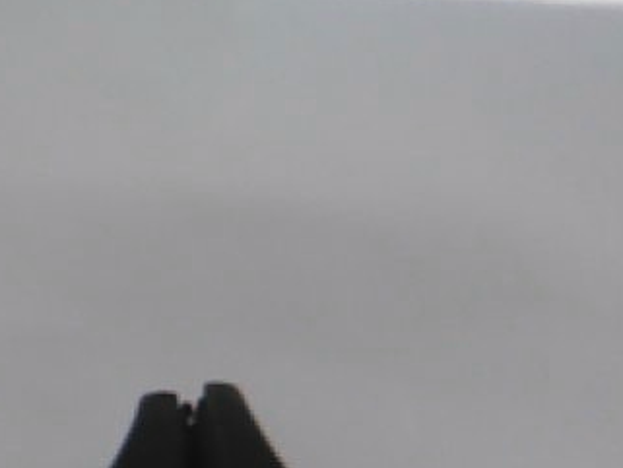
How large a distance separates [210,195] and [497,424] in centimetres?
7.7

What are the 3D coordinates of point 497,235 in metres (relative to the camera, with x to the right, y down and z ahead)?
(0.039, 0.000, 0.206)

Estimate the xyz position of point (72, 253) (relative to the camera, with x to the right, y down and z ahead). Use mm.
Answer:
(-52, 4, 205)

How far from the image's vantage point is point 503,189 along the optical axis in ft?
0.671

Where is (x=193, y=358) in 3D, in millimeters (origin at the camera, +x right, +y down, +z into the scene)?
(-26, 27, 208)

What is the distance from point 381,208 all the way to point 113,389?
70 millimetres

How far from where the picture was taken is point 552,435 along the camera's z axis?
207 mm

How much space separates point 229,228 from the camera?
8.07 inches

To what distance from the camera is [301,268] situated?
206 mm

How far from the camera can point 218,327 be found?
0.681ft

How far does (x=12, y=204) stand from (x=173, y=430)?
0.118 meters

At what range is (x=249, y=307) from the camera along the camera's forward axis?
20.7cm

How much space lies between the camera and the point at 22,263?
20.5cm

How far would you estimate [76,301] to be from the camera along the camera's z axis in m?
0.205

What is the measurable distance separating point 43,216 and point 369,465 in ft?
0.289

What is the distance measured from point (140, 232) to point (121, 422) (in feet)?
0.136

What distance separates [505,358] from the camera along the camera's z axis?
0.681 feet

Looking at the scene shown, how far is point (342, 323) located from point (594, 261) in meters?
0.053
